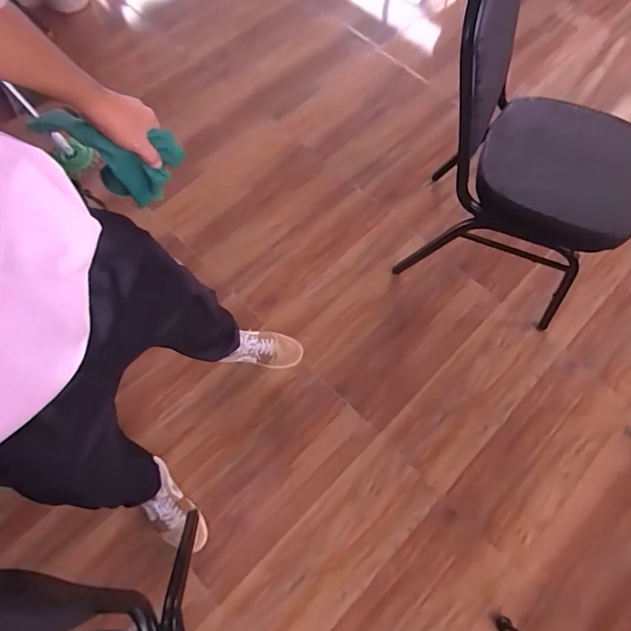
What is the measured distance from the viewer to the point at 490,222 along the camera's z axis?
115.1 cm

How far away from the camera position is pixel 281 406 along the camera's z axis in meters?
1.34

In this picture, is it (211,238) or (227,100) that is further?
(227,100)

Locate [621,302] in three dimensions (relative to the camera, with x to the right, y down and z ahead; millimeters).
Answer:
(991, -43, 1457)

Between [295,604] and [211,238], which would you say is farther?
[211,238]

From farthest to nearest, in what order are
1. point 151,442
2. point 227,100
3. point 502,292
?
point 227,100
point 502,292
point 151,442

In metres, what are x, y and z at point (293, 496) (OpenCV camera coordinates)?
(-0.062, 0.505, 1.256)

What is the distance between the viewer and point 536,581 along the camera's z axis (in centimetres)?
114.8

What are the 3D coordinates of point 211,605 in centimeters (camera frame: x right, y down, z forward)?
(-25.5, 71.2, 110.5)

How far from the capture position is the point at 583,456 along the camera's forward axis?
1.27 meters

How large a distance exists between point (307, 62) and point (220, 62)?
36.7 cm

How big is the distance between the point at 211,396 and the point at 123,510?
39.1cm

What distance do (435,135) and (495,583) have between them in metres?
1.56

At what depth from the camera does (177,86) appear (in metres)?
1.78

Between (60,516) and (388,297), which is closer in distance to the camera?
(60,516)

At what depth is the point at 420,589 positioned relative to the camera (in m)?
1.18

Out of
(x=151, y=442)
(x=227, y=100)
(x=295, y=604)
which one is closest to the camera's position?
(x=295, y=604)

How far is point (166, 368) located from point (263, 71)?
1.29 m

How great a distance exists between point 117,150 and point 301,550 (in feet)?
3.47

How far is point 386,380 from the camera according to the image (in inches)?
53.84

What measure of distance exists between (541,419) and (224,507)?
94.9cm

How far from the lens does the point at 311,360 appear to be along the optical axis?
4.519ft

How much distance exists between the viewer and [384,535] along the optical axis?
1.20 meters
